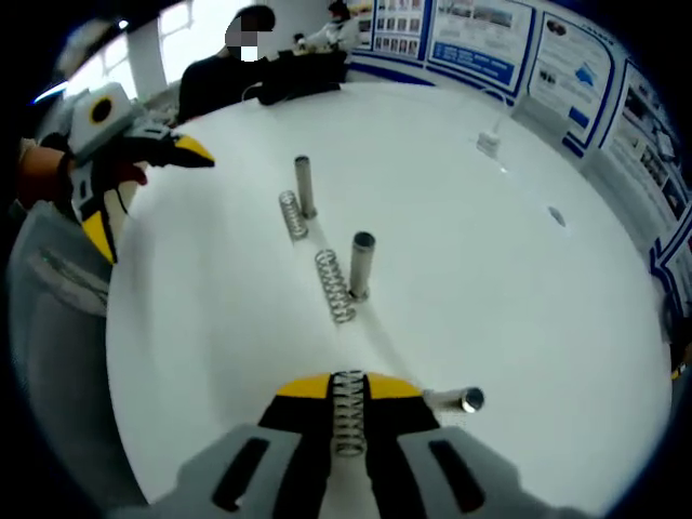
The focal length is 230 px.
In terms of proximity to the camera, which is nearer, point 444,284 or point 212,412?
point 212,412

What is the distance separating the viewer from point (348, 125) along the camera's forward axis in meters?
0.324

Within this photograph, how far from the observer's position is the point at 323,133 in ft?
0.996

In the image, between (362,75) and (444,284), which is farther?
(362,75)

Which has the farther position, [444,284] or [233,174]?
[233,174]

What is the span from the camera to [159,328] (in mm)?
133

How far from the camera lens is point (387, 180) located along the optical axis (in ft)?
0.779

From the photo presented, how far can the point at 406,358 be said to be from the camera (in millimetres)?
136

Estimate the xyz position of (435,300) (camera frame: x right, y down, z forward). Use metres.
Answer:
(0.063, 0.024, 0.160)

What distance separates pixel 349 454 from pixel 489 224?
243 mm

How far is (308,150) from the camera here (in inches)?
10.65

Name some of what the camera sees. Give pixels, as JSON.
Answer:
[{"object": "spring", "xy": [346, 427]}]

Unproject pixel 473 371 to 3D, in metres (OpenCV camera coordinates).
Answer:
(0.085, 0.072, 0.129)

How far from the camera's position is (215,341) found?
134 millimetres

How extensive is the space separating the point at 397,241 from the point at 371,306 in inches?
2.52

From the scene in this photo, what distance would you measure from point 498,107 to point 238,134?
227.2 centimetres

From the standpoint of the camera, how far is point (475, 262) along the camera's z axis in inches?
7.11
